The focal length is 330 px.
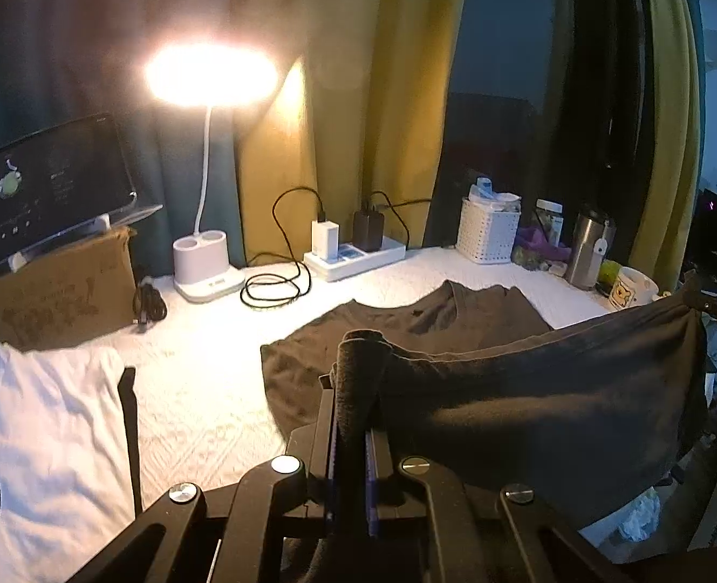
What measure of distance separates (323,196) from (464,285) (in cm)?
28.4

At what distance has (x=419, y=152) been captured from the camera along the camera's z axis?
21.41 inches

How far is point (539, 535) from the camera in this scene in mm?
47

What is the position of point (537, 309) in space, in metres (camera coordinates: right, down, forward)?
(0.304, 0.026, 0.506)

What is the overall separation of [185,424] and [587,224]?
2.331ft

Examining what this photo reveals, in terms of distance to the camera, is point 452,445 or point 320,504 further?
point 452,445

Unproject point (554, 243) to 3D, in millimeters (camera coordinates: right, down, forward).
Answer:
(462, -122, 683)

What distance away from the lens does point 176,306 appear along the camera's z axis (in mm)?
431

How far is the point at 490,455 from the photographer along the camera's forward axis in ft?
0.380

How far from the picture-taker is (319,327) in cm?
41.6

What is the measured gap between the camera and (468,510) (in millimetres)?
57

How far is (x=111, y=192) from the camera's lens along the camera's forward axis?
33.4 centimetres

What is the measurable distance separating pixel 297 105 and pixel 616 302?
2.127 feet

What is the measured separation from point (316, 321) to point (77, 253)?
0.323 m

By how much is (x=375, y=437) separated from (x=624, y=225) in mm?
1217

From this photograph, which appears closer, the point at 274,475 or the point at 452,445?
the point at 274,475

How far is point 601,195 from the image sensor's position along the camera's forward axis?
0.912 metres

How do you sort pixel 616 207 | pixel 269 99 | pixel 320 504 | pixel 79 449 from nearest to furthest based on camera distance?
pixel 320 504
pixel 79 449
pixel 269 99
pixel 616 207

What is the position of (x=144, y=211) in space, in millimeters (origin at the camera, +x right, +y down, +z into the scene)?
(-283, -112, 367)

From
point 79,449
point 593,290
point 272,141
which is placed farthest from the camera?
point 593,290

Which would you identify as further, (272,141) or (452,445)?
(272,141)

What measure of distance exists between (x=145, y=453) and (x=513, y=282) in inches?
24.74

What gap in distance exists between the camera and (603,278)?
59.5cm
